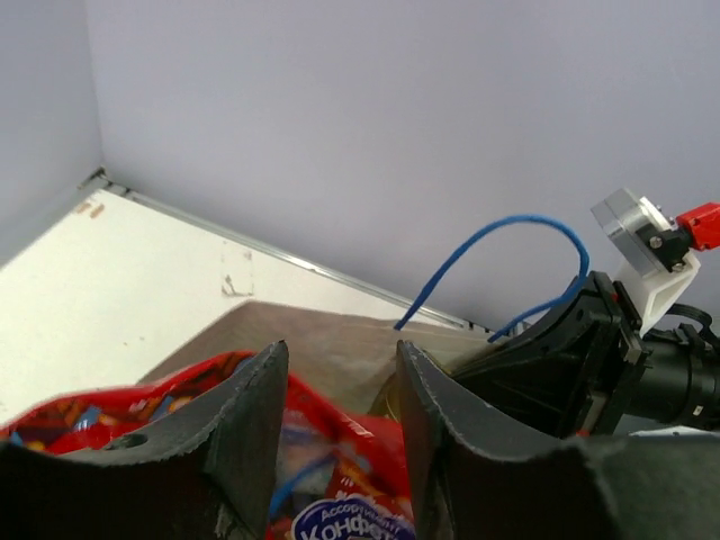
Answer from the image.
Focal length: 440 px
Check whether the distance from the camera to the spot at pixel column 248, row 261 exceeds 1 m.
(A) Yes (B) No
(B) No
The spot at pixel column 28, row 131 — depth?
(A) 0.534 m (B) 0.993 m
(A) 0.534 m
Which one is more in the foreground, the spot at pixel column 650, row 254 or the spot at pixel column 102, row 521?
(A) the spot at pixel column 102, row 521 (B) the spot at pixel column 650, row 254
(A) the spot at pixel column 102, row 521
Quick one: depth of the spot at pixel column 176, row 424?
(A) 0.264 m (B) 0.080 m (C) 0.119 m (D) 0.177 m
(B) 0.080 m
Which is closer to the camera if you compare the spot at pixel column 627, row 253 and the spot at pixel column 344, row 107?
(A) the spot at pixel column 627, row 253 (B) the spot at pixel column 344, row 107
(A) the spot at pixel column 627, row 253
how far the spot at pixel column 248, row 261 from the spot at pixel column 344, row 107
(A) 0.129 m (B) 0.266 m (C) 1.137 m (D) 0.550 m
(B) 0.266 m
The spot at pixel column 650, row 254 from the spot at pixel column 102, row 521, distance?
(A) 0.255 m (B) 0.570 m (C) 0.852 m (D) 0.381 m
(A) 0.255 m
